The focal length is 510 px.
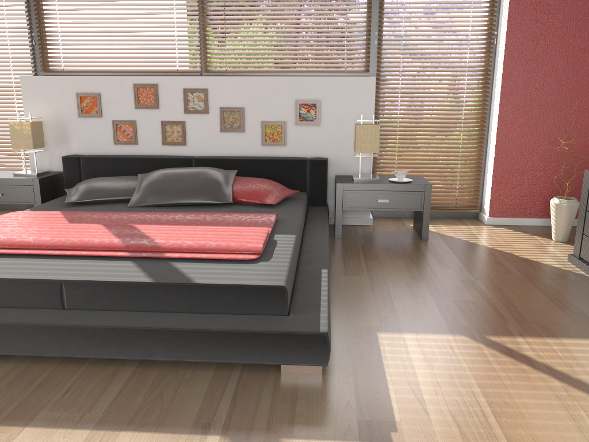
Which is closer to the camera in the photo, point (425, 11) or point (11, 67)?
point (425, 11)

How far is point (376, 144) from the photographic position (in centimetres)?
383

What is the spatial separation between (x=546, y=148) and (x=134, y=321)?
3580 millimetres

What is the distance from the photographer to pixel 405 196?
12.4 ft

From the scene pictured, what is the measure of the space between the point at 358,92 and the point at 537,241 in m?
1.77

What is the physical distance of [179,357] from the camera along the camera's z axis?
6.40 feet

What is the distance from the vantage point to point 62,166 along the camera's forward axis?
14.2 ft

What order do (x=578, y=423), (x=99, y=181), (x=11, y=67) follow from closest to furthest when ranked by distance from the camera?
(x=578, y=423) → (x=99, y=181) → (x=11, y=67)

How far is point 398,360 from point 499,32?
10.4ft

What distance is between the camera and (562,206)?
370 cm

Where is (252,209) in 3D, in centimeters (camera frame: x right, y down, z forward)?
(-28, -7, 340)

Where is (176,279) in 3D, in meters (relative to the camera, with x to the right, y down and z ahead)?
(-0.48, 0.24, 2.09)

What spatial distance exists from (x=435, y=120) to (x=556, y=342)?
2528 millimetres

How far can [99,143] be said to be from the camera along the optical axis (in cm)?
427

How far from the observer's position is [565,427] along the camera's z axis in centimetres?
165

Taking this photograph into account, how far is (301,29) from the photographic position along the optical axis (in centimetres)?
428

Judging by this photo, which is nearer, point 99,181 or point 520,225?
point 99,181

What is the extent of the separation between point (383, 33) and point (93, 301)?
3230mm

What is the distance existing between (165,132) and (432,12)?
2380 mm

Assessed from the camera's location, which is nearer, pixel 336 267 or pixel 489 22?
pixel 336 267

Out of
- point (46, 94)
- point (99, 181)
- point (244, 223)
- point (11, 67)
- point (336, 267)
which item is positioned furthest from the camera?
point (11, 67)

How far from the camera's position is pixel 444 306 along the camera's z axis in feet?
8.58

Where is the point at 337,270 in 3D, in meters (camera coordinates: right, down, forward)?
(0.27, 0.30, 3.16)
